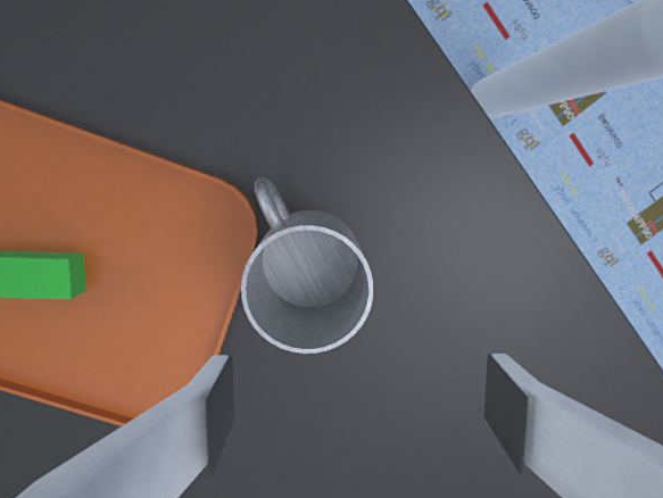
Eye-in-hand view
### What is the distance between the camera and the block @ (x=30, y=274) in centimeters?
39.9 centimetres.

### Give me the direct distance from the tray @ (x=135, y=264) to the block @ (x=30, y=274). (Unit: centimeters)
7.7 centimetres.

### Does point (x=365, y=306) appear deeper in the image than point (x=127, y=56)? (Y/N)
N.

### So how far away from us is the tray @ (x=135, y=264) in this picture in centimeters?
42.7 centimetres.

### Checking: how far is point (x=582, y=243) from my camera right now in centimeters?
119.8 centimetres.

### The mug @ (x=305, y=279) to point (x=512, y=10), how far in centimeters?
96.3 centimetres.

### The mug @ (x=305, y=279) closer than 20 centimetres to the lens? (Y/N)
N.

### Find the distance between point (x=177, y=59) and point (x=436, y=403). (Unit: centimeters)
36.8 centimetres.

